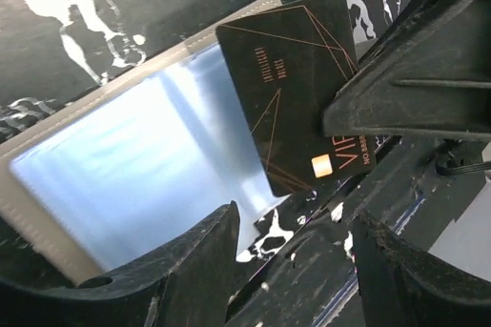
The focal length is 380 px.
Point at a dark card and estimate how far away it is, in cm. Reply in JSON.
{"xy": [289, 53], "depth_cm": 15.3}
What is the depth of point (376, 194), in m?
0.290
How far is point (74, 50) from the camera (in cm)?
15.2
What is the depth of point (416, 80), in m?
0.153
